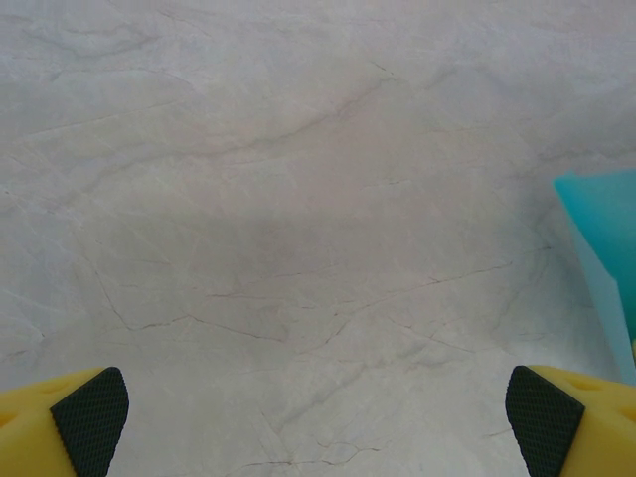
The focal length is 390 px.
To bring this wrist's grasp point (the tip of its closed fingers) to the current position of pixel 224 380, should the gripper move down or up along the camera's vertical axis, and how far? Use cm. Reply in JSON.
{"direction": "down", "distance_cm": 4.7}

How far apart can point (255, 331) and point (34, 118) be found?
0.727ft

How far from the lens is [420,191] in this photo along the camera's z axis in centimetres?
29.5

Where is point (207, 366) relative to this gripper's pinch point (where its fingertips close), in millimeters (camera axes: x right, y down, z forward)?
(-63, 40, 137)

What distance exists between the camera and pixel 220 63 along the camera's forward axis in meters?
0.32

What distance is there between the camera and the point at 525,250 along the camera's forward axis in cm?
28.8

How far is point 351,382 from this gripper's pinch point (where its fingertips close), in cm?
15.5

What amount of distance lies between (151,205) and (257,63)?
15.1 cm

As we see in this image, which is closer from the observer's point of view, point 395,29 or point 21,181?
point 21,181

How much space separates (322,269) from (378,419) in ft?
0.32

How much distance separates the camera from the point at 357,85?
327 millimetres

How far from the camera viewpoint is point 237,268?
0.836 ft

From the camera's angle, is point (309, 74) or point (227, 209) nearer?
point (227, 209)

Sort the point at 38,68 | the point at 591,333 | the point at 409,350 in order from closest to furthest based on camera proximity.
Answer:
the point at 409,350
the point at 591,333
the point at 38,68

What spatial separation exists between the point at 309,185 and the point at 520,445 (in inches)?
8.67

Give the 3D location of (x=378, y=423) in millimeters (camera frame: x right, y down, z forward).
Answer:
(39, 109, 230)

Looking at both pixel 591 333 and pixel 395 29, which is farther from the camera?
pixel 395 29

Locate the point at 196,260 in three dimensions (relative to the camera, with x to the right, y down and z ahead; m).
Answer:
(-0.075, 0.014, 0.253)

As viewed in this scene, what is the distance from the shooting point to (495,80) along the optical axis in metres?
0.35

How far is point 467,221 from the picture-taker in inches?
11.45

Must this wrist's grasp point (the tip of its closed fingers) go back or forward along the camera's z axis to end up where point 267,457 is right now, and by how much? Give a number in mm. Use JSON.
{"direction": "forward", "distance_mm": 124}

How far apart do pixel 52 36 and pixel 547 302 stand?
0.43 m

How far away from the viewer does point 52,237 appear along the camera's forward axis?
0.25m

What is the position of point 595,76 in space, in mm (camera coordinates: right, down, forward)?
(271, -157, 370)

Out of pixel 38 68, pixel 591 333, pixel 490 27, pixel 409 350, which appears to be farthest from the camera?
pixel 490 27

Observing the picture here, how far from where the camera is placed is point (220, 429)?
21.9cm

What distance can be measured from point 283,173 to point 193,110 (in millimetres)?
87
